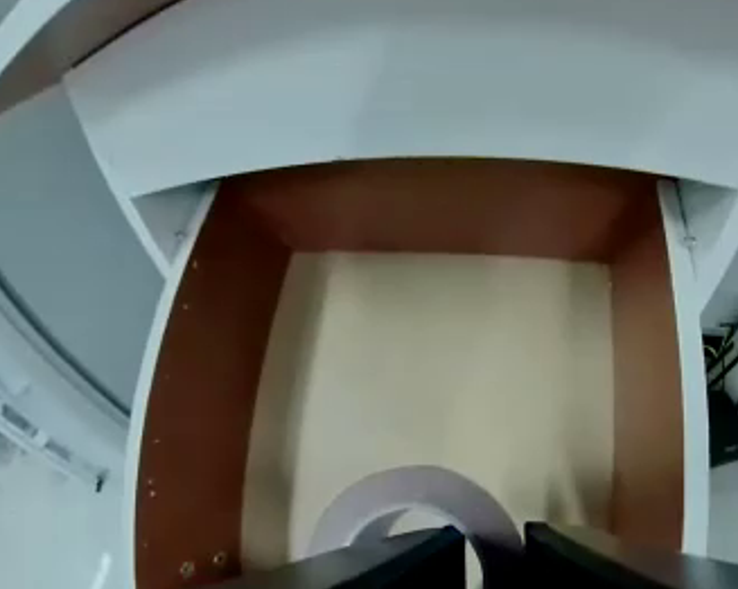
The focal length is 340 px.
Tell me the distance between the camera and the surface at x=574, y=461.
171 mm
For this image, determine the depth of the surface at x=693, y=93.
69 mm
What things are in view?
drawer, tape roll, black gripper jaws, white furniture
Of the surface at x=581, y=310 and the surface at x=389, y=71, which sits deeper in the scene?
the surface at x=581, y=310
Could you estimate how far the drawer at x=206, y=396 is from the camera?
221 mm
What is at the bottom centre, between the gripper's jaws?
a pale roll of tape
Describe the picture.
A gripper with black jaws holds a pale roll of tape over an open, otherwise empty drawer with reddish-brown inner sides and a light bottom.
